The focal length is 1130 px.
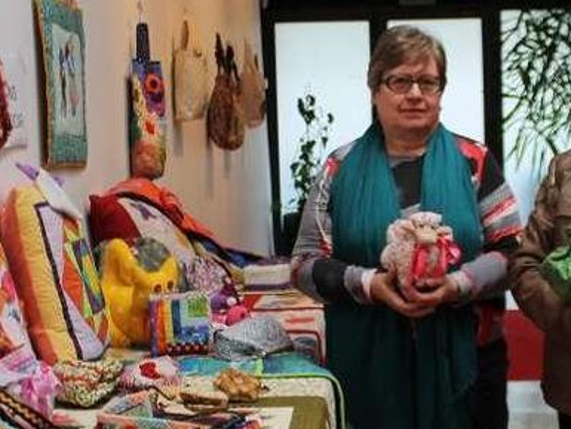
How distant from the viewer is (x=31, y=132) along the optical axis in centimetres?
282

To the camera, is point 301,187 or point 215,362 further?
point 301,187

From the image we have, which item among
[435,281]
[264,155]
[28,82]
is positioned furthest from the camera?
[264,155]

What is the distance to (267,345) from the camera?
2.71 metres

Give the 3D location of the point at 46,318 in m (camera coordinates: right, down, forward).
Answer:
(-0.51, 0.22, 2.43)

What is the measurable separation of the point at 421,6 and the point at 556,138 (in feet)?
4.45

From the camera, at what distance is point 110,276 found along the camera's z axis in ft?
9.64

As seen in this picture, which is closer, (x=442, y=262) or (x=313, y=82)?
(x=442, y=262)

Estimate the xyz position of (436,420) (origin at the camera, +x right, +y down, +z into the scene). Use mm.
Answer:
(336, 458, 2488)

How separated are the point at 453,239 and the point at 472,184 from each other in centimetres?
16

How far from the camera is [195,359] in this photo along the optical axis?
2641mm

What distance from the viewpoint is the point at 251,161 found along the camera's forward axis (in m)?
7.03

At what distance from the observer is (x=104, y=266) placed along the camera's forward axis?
2.96m

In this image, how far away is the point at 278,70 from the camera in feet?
27.4

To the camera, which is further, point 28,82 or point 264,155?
point 264,155

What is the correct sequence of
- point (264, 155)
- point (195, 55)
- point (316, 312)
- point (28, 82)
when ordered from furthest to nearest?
point (264, 155) > point (195, 55) > point (316, 312) > point (28, 82)

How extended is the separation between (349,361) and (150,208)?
103 cm

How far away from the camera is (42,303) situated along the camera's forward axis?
2429 mm

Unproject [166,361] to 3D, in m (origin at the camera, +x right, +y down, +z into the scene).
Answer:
(-0.27, 0.33, 2.54)

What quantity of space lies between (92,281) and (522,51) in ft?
18.8

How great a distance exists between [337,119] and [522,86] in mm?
1375

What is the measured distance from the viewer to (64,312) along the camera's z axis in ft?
8.13

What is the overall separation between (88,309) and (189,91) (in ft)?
7.43
